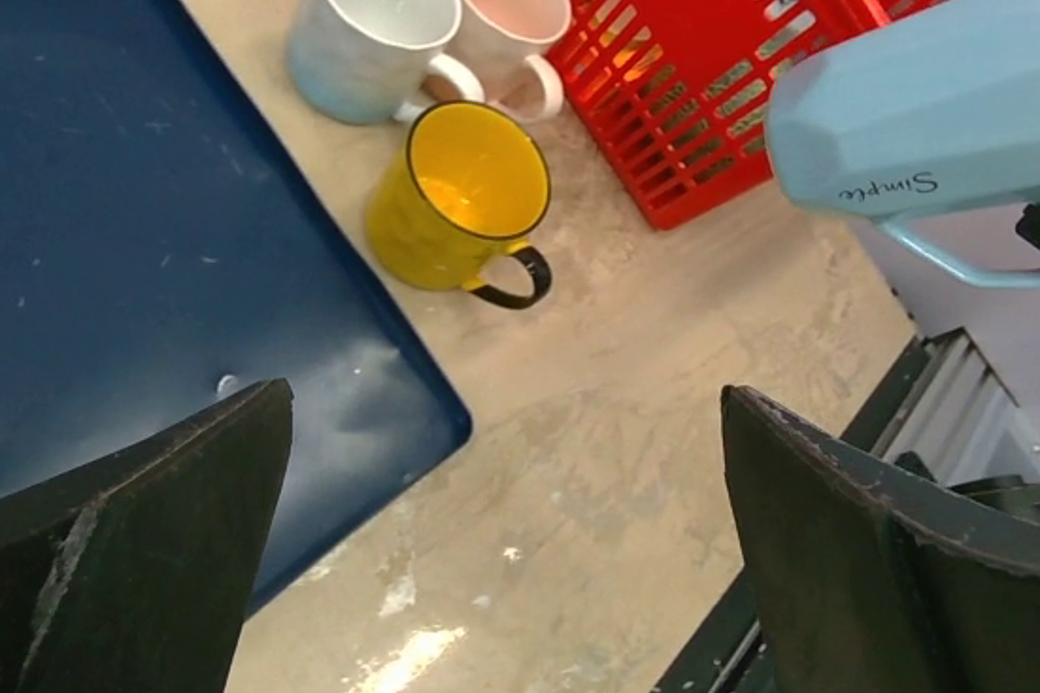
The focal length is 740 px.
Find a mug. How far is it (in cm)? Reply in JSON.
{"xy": [459, 201], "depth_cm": 48.0}
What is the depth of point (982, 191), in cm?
26.2
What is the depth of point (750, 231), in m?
0.65
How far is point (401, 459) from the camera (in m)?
0.41
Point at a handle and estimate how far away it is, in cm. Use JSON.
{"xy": [521, 252], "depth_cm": 40.9}
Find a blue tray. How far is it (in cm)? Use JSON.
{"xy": [136, 252], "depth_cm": 37.8}
